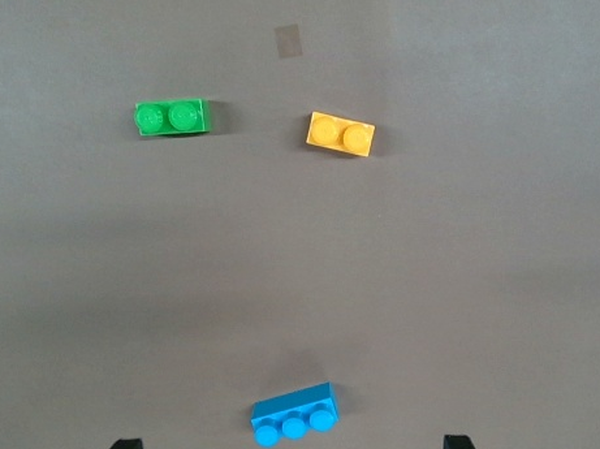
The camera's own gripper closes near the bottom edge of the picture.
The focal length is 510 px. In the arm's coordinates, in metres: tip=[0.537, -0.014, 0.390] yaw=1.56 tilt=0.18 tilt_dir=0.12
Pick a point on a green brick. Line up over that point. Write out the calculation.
Green brick: at (158, 116)
Going straight down, the gripper lands at: (309, 218)
Gap right in the picture ~ -0.136 m
Gap up in the picture ~ 0.110 m
Picture right, in the arm's axes = (cos(yaw), sin(yaw)) = (cos(1.56), sin(1.56)) = (0.011, 1.000)
Picture up, in the arm's axes = (-sin(yaw), cos(yaw)) = (-1.000, 0.011)
Move = gap right * picture right + gap up * picture up = -0.136 * (0.011, 1.000) + 0.110 * (-1.000, 0.011) = (-0.111, -0.135) m
Goal = tip + move = (0.537, -0.014) + (-0.111, -0.135) = (0.426, -0.149) m
Length of the move = sqrt((-0.111)**2 + (-0.135)**2) = 0.175 m
Lined up before moving (within 0.02 m)? 0.175 >= 0.02, so no
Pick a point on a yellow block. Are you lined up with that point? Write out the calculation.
Yellow block: at (337, 133)
Going straight down, the gripper lands at: (309, 218)
Gap right in the picture ~ 0.031 m
Gap up in the picture ~ 0.089 m
Picture right, in the arm's axes = (cos(yaw), sin(yaw)) = (cos(1.56), sin(1.56)) = (0.011, 1.000)
Picture up, in the arm's axes = (-sin(yaw), cos(yaw)) = (-1.000, 0.011)
Move = gap right * picture right + gap up * picture up = 0.031 * (0.011, 1.000) + 0.089 * (-1.000, 0.011) = (-0.089, 0.032) m
Goal = tip + move = (0.537, -0.014) + (-0.089, 0.032) = (0.448, 0.018) m
Length of the move = sqrt((-0.089)**2 + 0.032**2) = 0.095 m
Lined up (within 0.02 m)? 0.095 >= 0.02, so no
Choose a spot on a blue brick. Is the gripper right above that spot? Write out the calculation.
Blue brick: at (288, 415)
Going straight down, the gripper lands at: (309, 218)
Gap right in the picture ~ -0.030 m
Gap up in the picture ~ -0.216 m
Picture right, in the arm's axes = (cos(yaw), sin(yaw)) = (cos(1.56), sin(1.56)) = (0.011, 1.000)
Picture up, in the arm's axes = (-sin(yaw), cos(yaw)) = (-1.000, 0.011)
Move = gap right * picture right + gap up * picture up = -0.030 * (0.011, 1.000) + (-0.216) * (-1.000, 0.011) = (0.216, -0.032) m
Goal = tip + move = (0.537, -0.014) + (0.216, -0.032) = (0.753, -0.046) m
Length of the move = sqrt(0.216**2 + (-0.032)**2) = 0.218 m
Lined up (within 0.02 m)? 0.218 >= 0.02, so no
